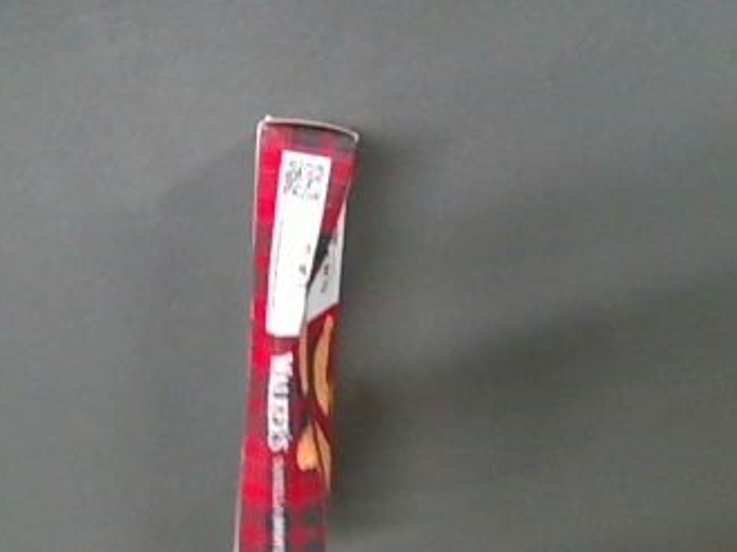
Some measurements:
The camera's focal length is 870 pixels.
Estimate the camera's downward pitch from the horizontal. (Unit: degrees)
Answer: 79
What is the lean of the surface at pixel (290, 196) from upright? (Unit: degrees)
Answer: 84
